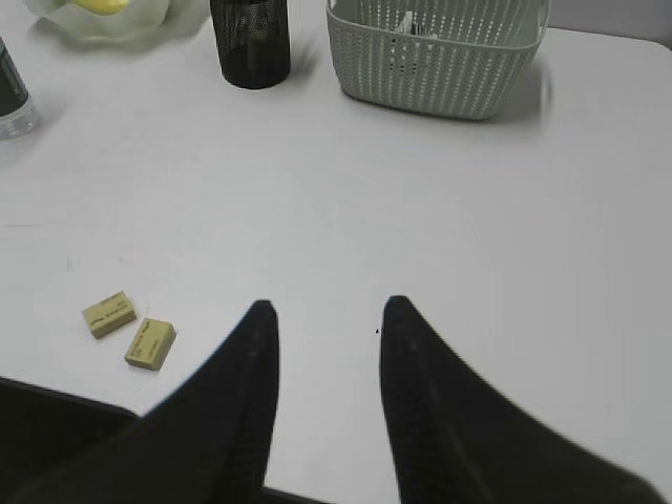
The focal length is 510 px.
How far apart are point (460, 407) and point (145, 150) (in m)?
0.456

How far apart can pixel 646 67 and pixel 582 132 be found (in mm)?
143

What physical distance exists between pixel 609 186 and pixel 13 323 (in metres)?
0.485

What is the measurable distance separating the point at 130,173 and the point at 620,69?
510mm

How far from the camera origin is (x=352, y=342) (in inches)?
14.15

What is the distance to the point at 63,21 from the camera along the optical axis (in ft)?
1.824

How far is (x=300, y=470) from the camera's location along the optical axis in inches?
12.17

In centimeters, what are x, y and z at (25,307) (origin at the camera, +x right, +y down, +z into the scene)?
(-22.6, 5.4, 37.6)

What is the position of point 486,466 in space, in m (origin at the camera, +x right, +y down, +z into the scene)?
(0.017, 0.027, 0.061)

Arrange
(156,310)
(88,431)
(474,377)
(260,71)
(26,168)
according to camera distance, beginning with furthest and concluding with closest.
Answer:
1. (260,71)
2. (26,168)
3. (156,310)
4. (88,431)
5. (474,377)

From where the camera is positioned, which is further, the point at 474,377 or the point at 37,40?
the point at 37,40

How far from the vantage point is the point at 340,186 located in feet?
1.474

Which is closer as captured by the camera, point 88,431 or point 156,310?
point 88,431

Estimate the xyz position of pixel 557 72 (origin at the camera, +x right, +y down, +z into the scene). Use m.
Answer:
(0.232, -0.170, 0.552)

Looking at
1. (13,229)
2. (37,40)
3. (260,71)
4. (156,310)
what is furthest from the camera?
(37,40)

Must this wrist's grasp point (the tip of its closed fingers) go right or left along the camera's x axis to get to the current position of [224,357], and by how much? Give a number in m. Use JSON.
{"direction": "left", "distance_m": 0.019}

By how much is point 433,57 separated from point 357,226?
16.2 cm

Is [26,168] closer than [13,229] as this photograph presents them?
No

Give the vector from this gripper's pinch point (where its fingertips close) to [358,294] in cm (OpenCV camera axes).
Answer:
(1.6, 2.1, 26.2)

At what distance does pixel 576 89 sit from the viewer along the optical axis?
0.534 metres

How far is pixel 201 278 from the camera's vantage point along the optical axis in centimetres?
39.1

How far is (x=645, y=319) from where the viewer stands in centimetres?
37.2

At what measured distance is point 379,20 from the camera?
57.0cm

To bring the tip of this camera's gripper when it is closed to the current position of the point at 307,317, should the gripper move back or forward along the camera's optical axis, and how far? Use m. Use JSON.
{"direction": "forward", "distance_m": 0.250}

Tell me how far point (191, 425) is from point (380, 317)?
30.7 centimetres

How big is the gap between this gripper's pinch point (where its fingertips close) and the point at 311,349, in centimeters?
24.2

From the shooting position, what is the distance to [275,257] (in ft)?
1.322
